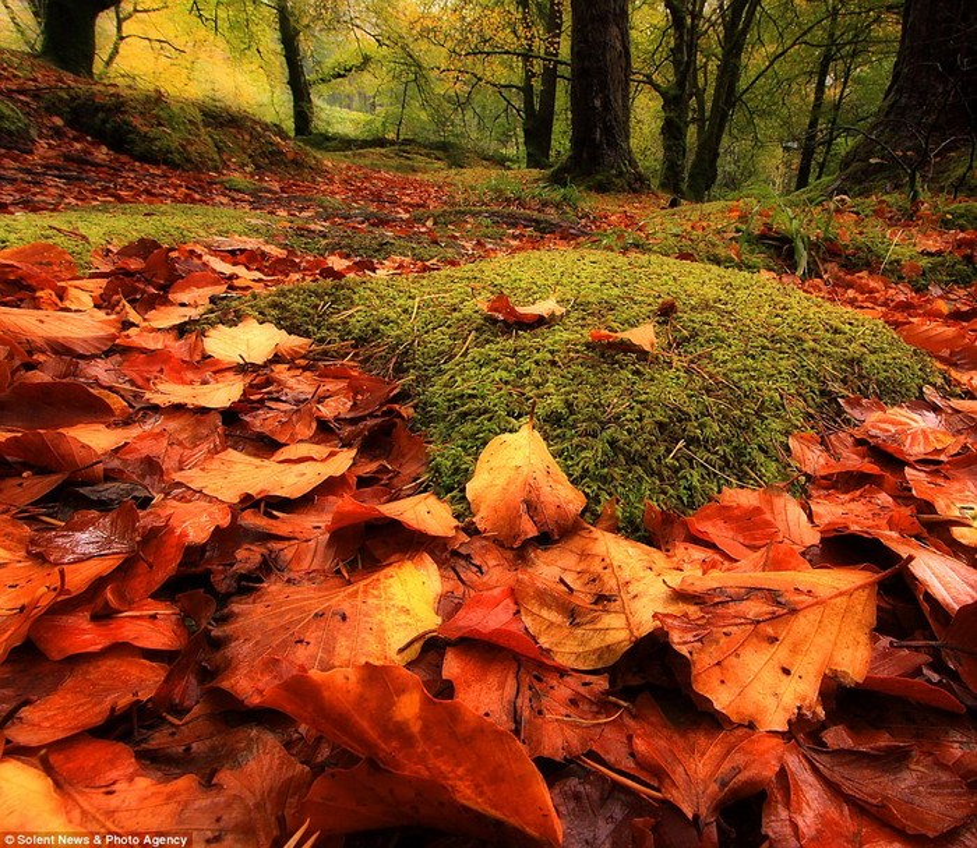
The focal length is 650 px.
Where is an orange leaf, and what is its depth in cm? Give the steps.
Position in the image: (419, 755)
Opposite edges: (279, 685), (558, 824)
Apparent size = √((558 − 279)² + (824 − 685)²) = 312 px
Actual size ≈ 7.4 cm
Distance = focal length × actual size / apparent size = 650 × 7.4 / 312 = 15.4 cm
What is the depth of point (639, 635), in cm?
20.0
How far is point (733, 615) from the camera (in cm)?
20.0
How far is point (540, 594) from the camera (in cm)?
22.0
